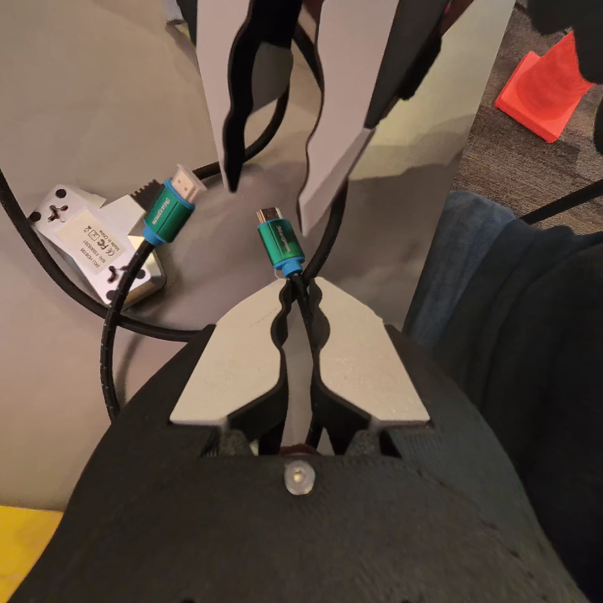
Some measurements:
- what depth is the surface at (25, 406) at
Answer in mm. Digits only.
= 172
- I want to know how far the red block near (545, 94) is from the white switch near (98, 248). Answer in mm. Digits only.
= 1529
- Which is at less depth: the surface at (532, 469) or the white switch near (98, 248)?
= surface at (532, 469)
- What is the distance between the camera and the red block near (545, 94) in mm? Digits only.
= 966
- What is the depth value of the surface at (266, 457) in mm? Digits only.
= 52
